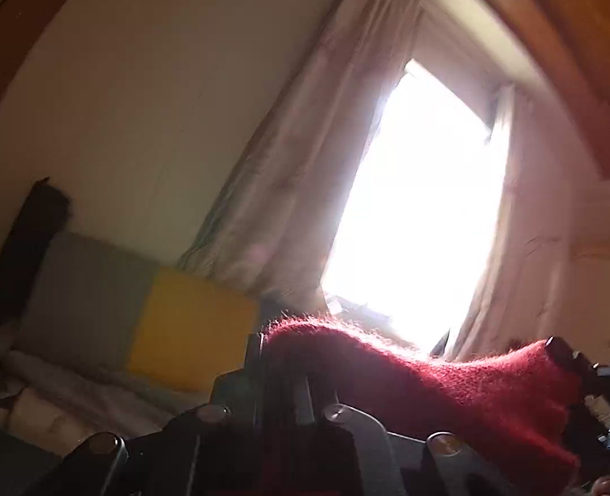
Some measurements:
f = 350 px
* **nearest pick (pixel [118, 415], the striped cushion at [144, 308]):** Pixel [118, 415].
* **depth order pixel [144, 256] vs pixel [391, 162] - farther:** Pixel [391, 162].
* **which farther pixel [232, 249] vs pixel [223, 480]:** Pixel [232, 249].
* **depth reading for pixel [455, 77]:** 185 cm.
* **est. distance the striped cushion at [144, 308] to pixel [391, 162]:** 125 cm.
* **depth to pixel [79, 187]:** 105 cm.
